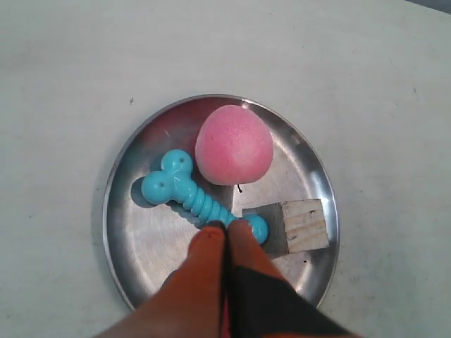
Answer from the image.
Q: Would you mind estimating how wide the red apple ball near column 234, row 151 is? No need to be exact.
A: 72mm.
